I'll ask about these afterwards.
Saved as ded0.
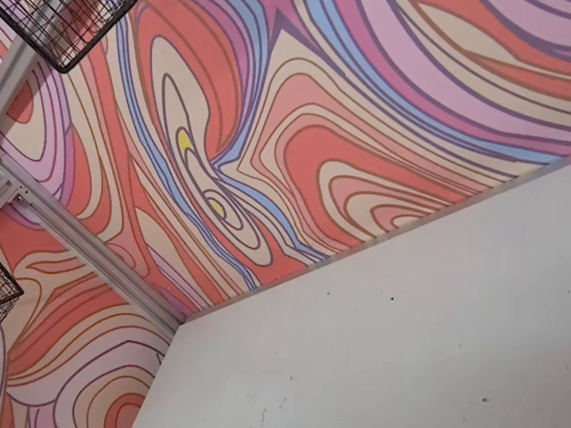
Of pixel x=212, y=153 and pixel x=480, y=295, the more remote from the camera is pixel x=212, y=153.
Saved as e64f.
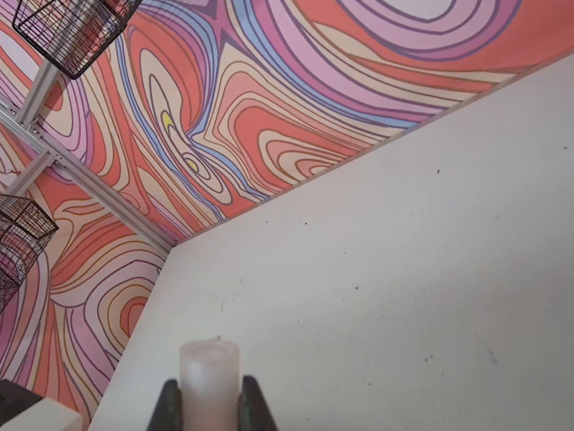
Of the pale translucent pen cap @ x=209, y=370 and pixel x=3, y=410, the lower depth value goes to the pale translucent pen cap @ x=209, y=370.
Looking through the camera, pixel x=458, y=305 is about thirty-six centimetres away.
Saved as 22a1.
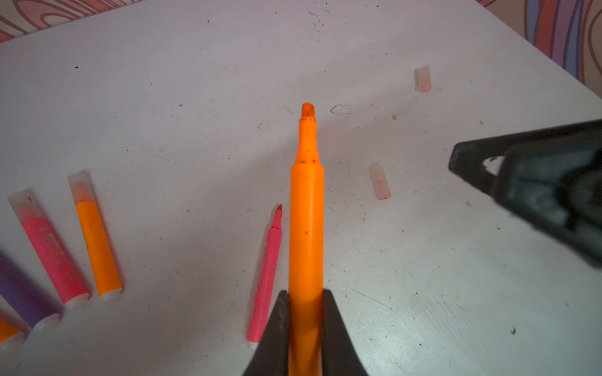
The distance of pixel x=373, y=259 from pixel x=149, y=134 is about thirty centimetres.
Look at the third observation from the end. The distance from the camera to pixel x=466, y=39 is fifty-one centimetres.
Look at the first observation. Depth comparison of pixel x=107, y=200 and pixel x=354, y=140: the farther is pixel x=107, y=200.
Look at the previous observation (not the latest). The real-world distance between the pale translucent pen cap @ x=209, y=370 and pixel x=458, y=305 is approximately thirty-two centimetres.
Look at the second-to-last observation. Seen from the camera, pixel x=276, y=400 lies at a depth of forty-two centimetres.
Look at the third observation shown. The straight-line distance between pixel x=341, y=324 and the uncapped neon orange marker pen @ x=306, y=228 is three centimetres.
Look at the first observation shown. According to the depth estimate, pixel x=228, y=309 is seventy-nine centimetres from the camera.
